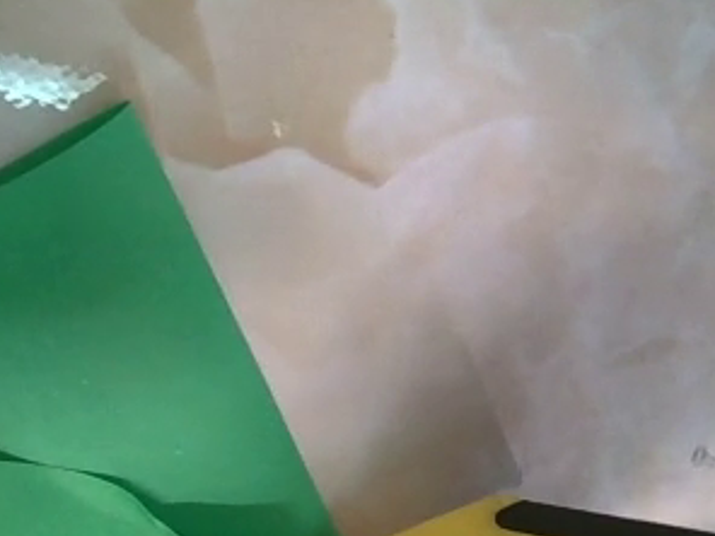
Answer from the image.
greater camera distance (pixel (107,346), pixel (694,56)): Pixel (694,56)
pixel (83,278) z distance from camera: 11.1 cm
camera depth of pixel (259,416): 13.4 cm
